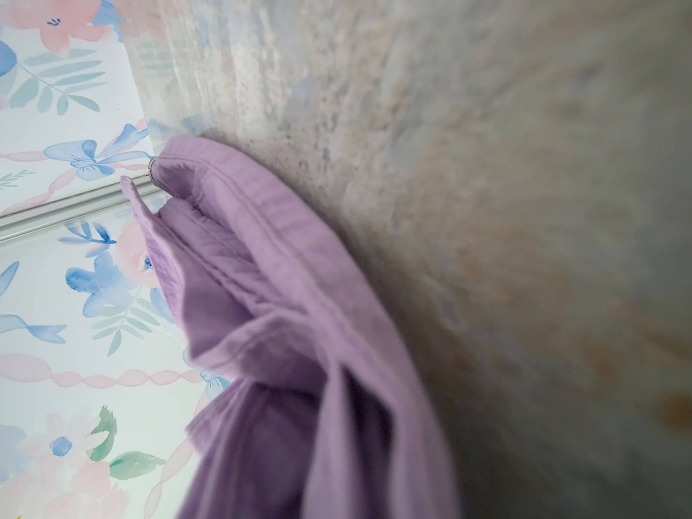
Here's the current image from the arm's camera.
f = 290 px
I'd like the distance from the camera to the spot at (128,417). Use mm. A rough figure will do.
541
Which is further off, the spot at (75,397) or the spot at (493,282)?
spot at (75,397)
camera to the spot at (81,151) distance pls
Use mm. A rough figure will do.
416
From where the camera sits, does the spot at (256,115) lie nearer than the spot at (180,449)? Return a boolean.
true
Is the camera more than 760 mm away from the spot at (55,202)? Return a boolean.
false
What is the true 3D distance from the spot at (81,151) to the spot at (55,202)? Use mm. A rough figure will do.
170
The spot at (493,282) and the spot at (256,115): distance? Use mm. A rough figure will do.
74
